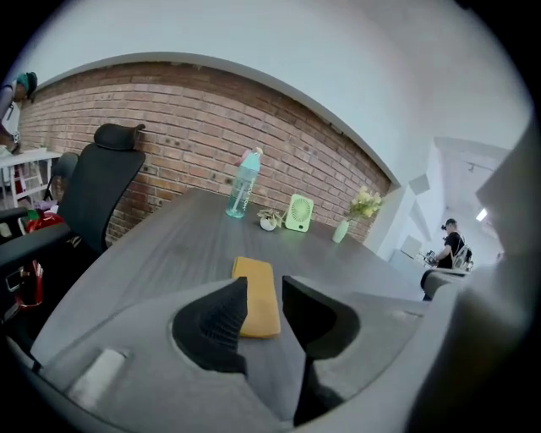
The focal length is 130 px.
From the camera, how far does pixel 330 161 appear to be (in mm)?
816

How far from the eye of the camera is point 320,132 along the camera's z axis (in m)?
0.721

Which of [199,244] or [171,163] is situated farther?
[171,163]

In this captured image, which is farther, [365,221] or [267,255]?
[365,221]

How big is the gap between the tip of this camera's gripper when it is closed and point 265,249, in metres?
0.251

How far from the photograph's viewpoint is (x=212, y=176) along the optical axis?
66.5 centimetres

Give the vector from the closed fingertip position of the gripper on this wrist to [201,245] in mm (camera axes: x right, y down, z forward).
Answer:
(-163, 18, 159)

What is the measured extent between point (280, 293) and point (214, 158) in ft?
2.284

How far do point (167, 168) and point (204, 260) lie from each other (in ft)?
2.160

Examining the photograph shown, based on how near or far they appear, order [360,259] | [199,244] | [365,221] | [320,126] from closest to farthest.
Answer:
[199,244] < [360,259] < [320,126] < [365,221]

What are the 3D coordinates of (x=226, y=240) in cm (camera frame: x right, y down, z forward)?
(-11.3, 7.0, 32.8)

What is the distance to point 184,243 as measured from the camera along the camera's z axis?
0.252 metres

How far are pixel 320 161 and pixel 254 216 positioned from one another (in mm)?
600

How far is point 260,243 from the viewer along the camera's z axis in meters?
0.381

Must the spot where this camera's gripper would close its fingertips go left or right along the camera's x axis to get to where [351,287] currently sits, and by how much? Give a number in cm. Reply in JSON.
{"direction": "right", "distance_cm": 23.2}

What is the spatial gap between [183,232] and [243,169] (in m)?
0.279

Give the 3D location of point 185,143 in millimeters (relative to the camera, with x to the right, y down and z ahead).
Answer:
(-449, -385, 562)

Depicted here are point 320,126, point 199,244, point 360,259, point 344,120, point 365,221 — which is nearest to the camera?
point 199,244

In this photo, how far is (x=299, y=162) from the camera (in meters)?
0.766

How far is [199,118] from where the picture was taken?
53.5cm

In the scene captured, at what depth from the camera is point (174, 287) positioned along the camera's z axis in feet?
0.501

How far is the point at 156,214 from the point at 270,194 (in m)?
0.609

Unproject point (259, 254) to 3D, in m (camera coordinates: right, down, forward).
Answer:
(-0.026, 0.105, 0.322)

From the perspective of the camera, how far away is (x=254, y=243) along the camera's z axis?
0.369 meters

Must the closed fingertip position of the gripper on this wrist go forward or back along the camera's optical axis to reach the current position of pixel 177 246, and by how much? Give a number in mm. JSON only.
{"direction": "forward", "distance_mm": 122}

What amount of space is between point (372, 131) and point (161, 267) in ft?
4.059

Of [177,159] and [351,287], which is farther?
[177,159]
